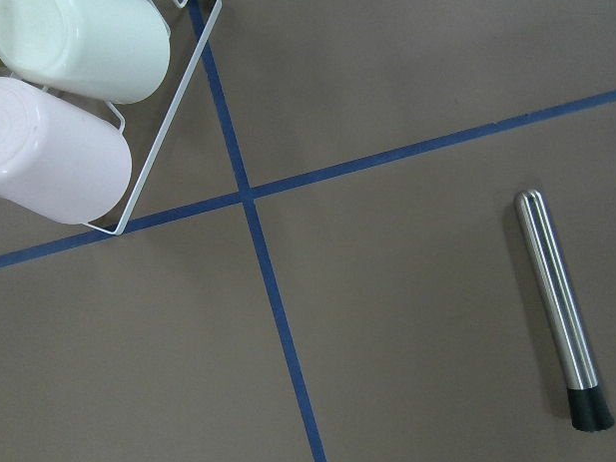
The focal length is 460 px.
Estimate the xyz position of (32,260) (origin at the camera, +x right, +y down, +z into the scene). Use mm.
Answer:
(-230, 25, 388)

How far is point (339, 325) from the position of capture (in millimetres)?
399

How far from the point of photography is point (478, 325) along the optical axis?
407 millimetres

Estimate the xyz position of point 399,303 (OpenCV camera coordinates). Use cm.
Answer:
(8.0, 6.4, 40.4)

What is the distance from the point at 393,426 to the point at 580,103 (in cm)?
33.9

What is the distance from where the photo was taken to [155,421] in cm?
38.3

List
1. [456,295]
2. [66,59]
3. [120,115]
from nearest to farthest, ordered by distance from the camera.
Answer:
[66,59]
[120,115]
[456,295]

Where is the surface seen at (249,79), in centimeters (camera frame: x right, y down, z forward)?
(-5.2, -13.4, 41.2)

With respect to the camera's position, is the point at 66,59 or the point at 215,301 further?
the point at 215,301

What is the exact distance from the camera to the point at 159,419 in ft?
1.259

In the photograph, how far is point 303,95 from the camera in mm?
413

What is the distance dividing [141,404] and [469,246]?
31.1 centimetres

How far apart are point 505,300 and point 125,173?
328mm

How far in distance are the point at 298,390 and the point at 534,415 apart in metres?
0.209

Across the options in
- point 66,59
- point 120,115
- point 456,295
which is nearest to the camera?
point 66,59

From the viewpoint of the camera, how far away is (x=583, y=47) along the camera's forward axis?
0.433 meters

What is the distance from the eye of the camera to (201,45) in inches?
16.09

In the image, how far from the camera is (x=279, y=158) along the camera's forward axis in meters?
0.408

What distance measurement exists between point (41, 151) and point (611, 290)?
0.458m

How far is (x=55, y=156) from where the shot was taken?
0.248 m

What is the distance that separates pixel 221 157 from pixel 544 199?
285 mm

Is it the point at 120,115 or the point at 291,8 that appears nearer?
the point at 120,115
